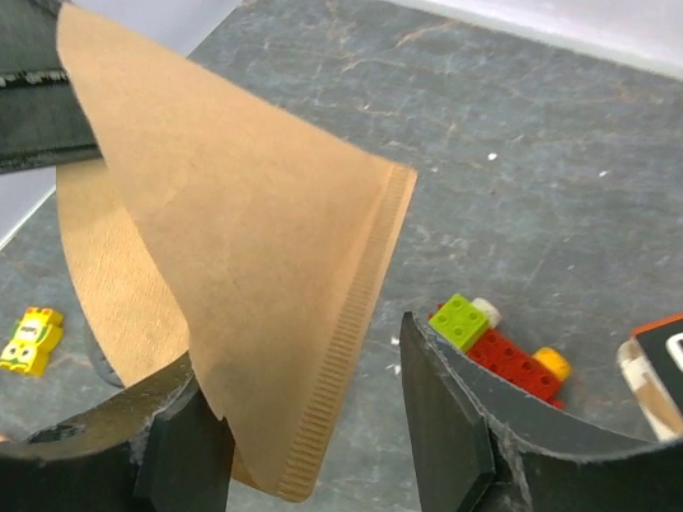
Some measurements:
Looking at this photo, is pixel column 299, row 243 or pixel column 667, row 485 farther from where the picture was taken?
Farther: pixel column 299, row 243
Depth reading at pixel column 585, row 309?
17 in, roughly.
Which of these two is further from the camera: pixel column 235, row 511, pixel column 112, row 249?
That's pixel column 235, row 511.
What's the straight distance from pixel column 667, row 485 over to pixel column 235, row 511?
~18 in
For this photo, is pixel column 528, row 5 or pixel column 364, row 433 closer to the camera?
It looks like pixel column 364, row 433 is nearer.
